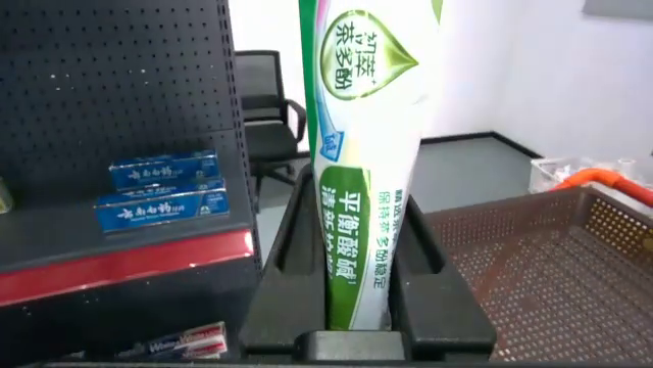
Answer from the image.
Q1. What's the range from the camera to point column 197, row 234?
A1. 50.2cm

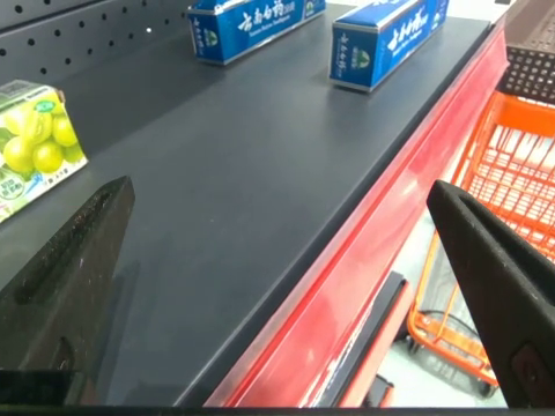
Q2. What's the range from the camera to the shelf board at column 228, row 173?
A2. 21.6cm

